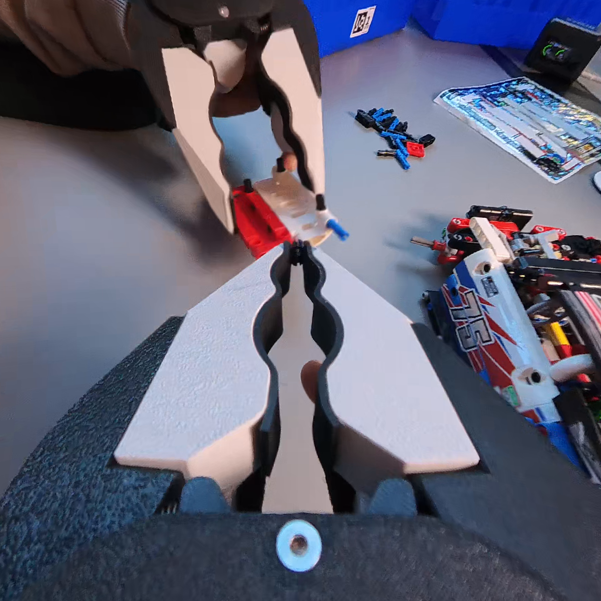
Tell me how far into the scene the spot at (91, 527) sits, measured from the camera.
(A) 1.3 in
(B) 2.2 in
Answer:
B
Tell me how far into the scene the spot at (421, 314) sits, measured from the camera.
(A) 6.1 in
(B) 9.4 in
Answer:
B
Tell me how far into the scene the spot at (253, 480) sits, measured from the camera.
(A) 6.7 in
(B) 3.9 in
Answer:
A
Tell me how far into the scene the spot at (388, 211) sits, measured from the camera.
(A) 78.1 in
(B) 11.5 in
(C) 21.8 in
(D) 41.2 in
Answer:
B
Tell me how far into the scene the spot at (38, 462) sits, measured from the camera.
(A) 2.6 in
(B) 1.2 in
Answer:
A
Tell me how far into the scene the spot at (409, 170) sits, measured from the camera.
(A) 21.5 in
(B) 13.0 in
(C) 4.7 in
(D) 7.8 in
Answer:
B
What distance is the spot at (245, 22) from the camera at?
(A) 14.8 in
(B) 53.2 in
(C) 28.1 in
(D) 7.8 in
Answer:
D
